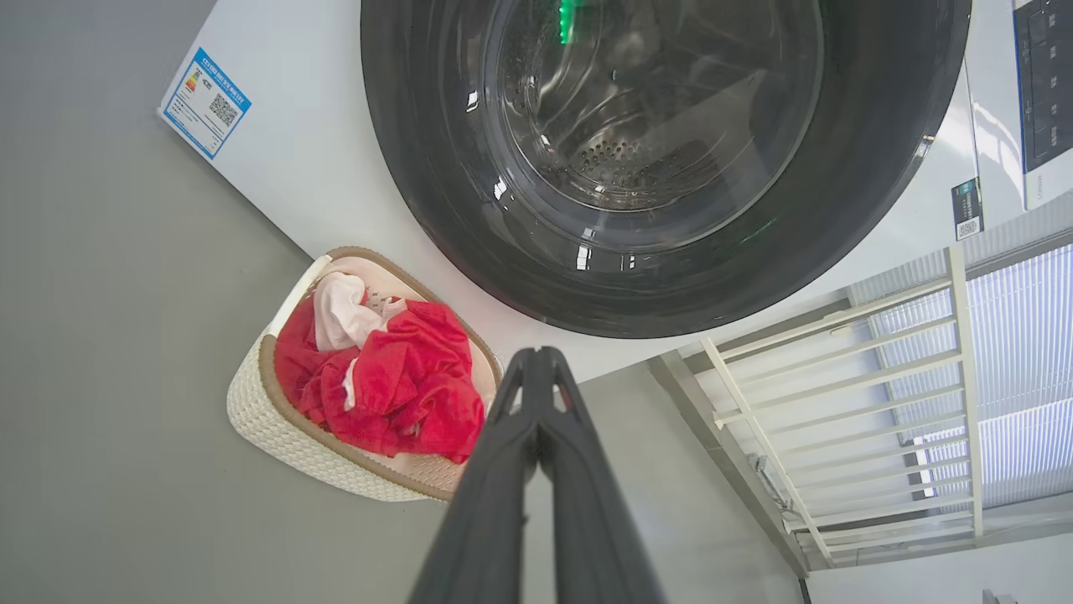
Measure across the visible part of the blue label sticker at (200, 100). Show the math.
Physical size ≈ 8.5 cm
Edge pixels: (178, 84), (236, 125)
Apparent size = sqrt((236 - 178)^2 + (125 - 84)^2) = 71 px
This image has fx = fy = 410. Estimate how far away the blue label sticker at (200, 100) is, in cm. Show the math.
Depth = focal length * physical size / apparent size = 410 * 8.5 / 71 = 49.1 cm
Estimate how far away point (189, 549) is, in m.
0.338
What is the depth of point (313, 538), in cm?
42.5
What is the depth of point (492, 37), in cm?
40.7
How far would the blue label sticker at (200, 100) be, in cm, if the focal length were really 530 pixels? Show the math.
Depth = focal length * physical size / apparent size = 530 * 8.5 / 71 = 63.5 cm
